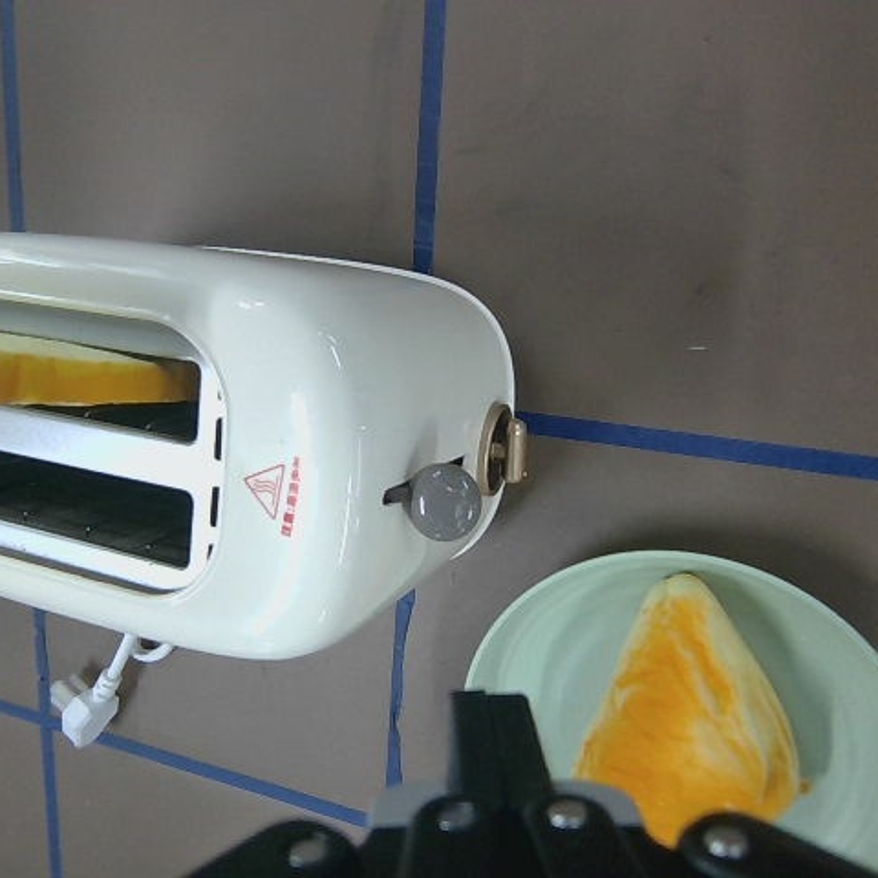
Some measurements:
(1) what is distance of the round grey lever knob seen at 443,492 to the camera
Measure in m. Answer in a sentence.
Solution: The camera is separated from the round grey lever knob seen at 443,492 by 0.26 m.
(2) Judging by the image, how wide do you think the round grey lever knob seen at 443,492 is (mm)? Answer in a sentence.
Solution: The width across the round grey lever knob seen at 443,492 works out to 23 mm.
